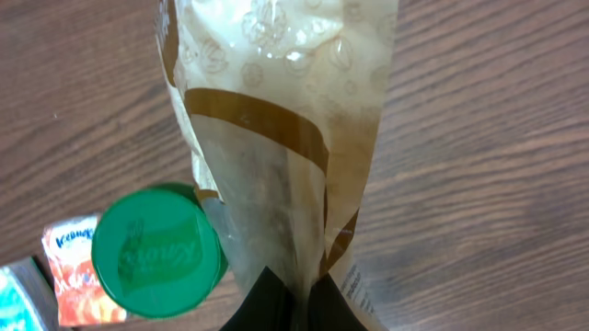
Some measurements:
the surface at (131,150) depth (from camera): 9in.
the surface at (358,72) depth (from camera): 9in.
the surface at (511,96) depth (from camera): 8in.
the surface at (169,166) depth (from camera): 9in.
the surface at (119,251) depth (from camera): 6in.
